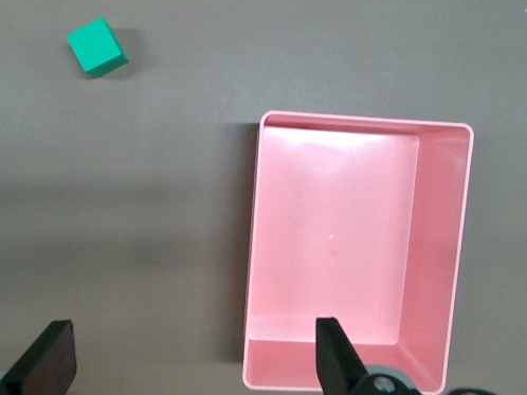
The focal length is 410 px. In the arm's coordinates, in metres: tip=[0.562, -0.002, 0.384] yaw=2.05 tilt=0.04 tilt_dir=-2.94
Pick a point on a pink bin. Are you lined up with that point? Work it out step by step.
Pink bin: at (360, 199)
Going straight down, the gripper lands at: (208, 198)
Gap right in the image: about 0.206 m
Gap up in the image: about -0.005 m
Image right, in the arm's axes = (cos(yaw), sin(yaw)) = (cos(2.05), sin(2.05)) = (-0.461, 0.887)
Image up, in the arm's axes = (-sin(yaw), cos(yaw)) = (-0.887, -0.461)
Move = gap right * image right + gap up * image up = 0.206 * (-0.461, 0.887) + (-0.005) * (-0.887, -0.461) = (-0.091, 0.185) m
Target = tip + move = (0.562, -0.002) + (-0.091, 0.185) = (0.471, 0.183) m
Length of the move = sqrt((-0.091)^2 + 0.185^2) = 0.206 m
Lined up (within 0.02 m)? 0.206 >= 0.02, so no
